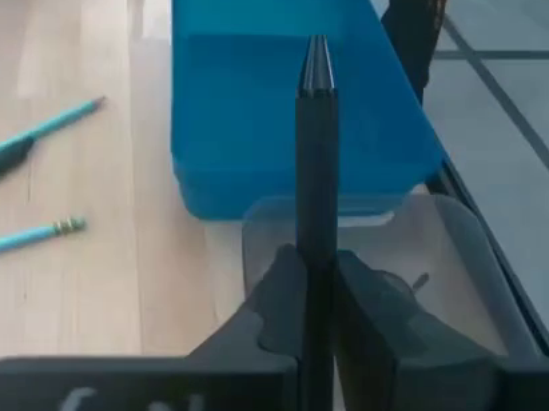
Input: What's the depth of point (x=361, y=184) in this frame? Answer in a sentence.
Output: From where the picture was taken, point (x=361, y=184) is about 29.9 centimeters away.
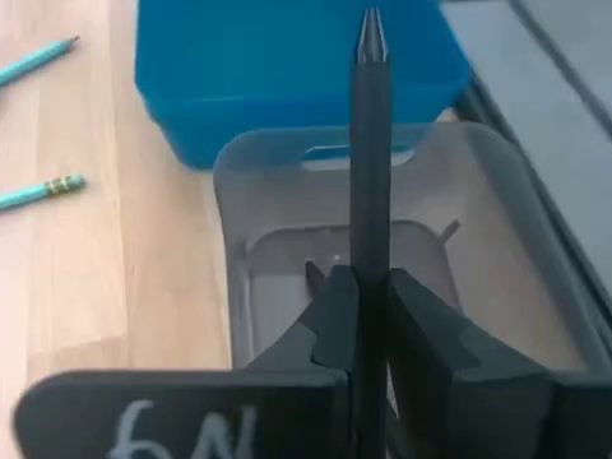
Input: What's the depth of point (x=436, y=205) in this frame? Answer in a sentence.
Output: From where the picture was taken, point (x=436, y=205) is about 26.3 centimeters away.
